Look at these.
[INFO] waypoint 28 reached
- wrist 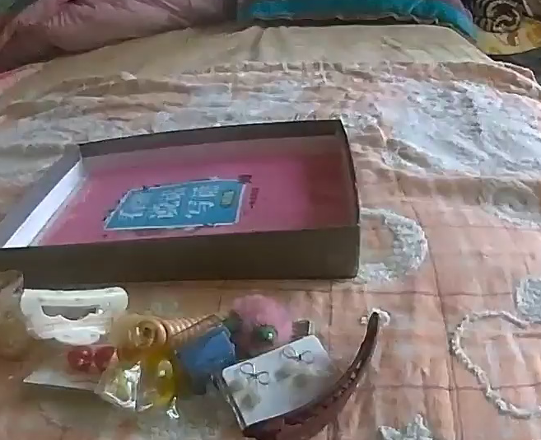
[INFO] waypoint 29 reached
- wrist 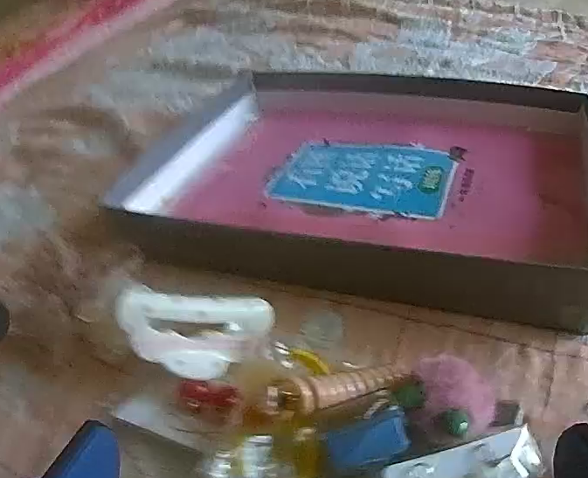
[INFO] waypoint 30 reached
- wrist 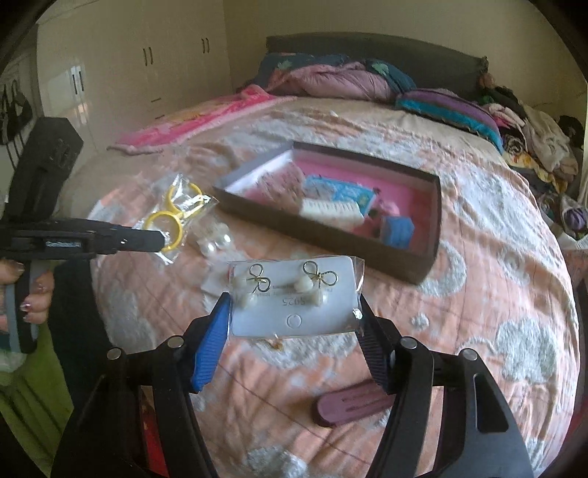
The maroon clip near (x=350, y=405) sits 134 millimeters from the camera.
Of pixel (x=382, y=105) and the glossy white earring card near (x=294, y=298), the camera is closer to the glossy white earring card near (x=294, y=298).
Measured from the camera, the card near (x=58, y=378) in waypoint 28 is 285 millimeters away.
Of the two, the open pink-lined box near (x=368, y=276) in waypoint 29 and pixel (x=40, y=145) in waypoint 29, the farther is pixel (x=40, y=145) in waypoint 29.
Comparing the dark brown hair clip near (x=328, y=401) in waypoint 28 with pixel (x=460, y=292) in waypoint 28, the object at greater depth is pixel (x=460, y=292) in waypoint 28.
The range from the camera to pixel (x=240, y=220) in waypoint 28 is 433 millimeters.
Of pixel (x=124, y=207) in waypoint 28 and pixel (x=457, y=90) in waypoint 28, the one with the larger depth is pixel (x=457, y=90) in waypoint 28.
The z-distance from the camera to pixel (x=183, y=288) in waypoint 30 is 232 millimeters.
